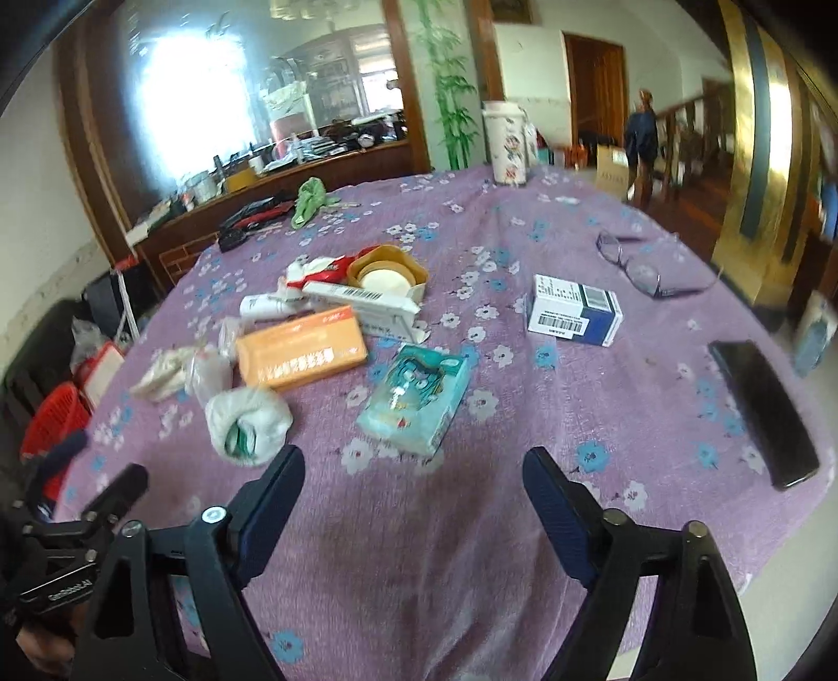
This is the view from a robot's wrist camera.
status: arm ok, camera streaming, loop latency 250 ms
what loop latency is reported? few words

250 ms

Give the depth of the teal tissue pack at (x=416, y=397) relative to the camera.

210 mm, roughly.

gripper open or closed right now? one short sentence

The gripper is open.

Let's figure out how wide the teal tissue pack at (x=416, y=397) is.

About 55 mm.

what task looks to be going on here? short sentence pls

It looks like the gripper is about to pick up or sort items on a cluttered table.

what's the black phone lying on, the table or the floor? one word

table

